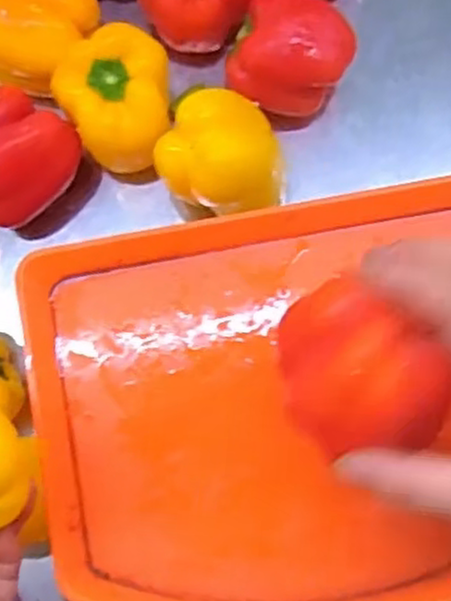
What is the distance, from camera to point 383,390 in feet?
0.853

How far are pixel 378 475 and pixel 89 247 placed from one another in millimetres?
202

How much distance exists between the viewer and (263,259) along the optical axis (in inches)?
15.61

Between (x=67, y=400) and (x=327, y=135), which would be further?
(x=327, y=135)

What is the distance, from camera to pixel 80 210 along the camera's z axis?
1.826 ft

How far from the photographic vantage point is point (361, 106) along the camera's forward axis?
548mm

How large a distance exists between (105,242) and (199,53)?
0.214m

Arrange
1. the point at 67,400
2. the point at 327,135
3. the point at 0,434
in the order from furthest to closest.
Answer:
the point at 327,135 → the point at 67,400 → the point at 0,434

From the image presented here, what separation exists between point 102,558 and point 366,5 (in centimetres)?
46.0

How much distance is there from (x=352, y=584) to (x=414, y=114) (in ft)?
1.145

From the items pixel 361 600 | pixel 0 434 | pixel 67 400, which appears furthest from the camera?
pixel 67 400

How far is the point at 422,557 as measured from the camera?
1.154 ft

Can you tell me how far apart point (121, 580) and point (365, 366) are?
7.57 inches

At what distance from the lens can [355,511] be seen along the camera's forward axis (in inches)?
14.28

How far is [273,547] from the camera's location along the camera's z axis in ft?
1.183

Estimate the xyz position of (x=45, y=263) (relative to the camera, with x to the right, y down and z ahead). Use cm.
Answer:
(-9.6, -1.9, 38.8)

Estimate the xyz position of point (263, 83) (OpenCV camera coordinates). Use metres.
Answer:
(0.026, -0.145, 0.498)

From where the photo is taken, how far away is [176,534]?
36.6cm

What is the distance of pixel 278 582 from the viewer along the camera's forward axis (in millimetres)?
355

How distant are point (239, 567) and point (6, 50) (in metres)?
0.363

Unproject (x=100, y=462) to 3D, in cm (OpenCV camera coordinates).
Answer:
(-6.7, 8.8, 37.7)
